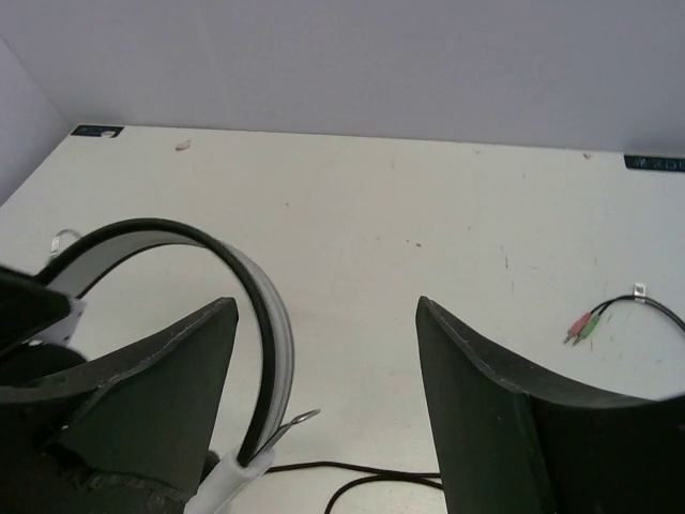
Operator: How far off is pixel <187, 492> from whoever took this picture? A rough figure will do. Answer in a sentence.
Robot: It's 10 cm away.
Operator: Give me the range from the camera to pixel <567, 389>. A rough figure will do. Answer in a sentence.
Robot: Its depth is about 7 cm.
Operator: How far away does pixel <510, 395> sit from the point where this was shot? A rough figure will do. Tell me briefly.
Robot: Roughly 7 cm from the viewpoint.
Operator: Give me the range from the camera to pixel <9, 281>. A rough figure will do. Tell me briefly.
Robot: Depth: 20 cm.
Operator: How far away does pixel <207, 186> sit from the point where this was shot? A rough figure will do. Tell me briefly.
Robot: 68 cm from the camera.
Operator: Looking at this photo, what's the depth of pixel <505, 127>? A rough figure will do. Answer in a sentence.
Robot: I'd estimate 63 cm.
